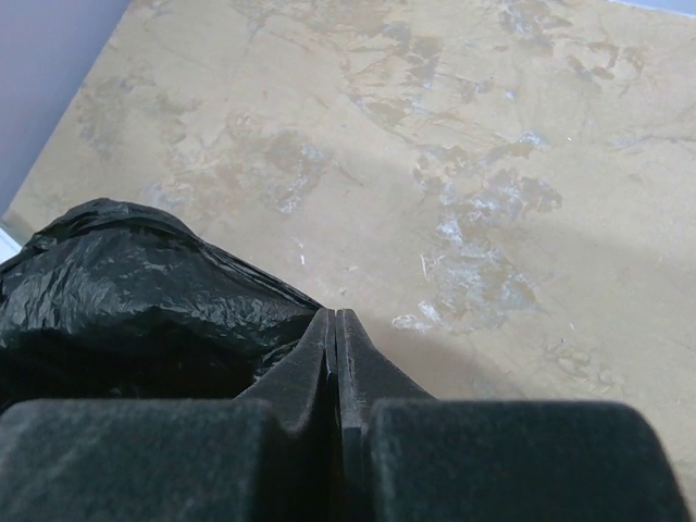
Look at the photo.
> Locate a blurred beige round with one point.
Can't see any blurred beige round
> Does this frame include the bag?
Yes
